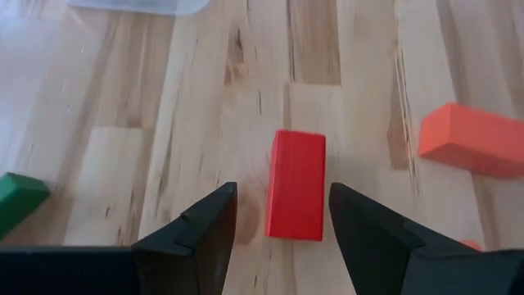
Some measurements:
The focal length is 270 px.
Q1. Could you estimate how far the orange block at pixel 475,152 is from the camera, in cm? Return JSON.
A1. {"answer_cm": 15.7}

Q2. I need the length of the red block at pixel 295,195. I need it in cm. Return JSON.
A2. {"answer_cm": 5.9}

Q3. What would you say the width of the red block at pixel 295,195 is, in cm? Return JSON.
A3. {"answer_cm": 3.0}

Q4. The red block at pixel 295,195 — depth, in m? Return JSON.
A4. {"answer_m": 0.141}

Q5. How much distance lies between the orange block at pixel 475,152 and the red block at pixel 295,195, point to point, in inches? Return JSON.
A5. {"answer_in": 4.4}

